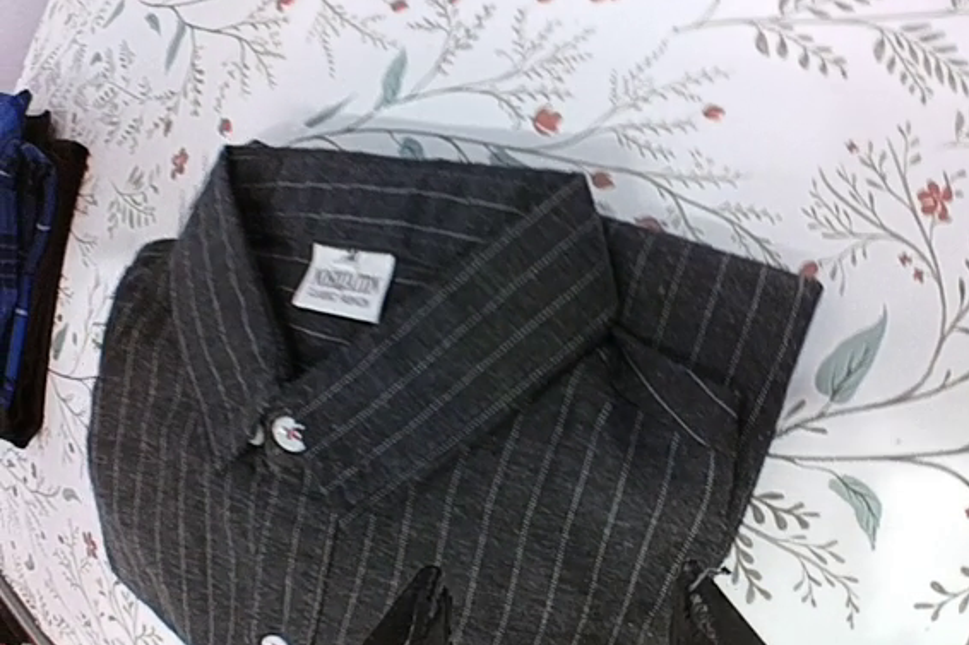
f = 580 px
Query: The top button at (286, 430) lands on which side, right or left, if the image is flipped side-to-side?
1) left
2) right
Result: 2
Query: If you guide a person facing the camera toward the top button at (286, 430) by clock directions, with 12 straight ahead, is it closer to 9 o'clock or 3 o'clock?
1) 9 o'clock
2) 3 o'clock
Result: 2
